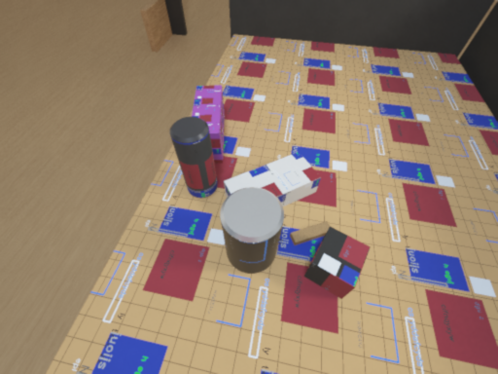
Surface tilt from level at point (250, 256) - 90°
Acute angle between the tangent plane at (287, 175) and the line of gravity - 90°
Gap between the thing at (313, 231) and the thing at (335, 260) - 0.8cm
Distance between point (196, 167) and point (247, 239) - 14.8cm
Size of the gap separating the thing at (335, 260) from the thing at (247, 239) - 4.6cm
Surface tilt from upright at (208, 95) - 90°
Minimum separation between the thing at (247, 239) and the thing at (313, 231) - 2.7cm
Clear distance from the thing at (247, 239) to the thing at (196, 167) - 8.1cm
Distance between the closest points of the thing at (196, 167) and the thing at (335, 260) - 19.2cm
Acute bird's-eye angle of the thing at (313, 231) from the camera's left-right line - 19°
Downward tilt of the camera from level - 53°
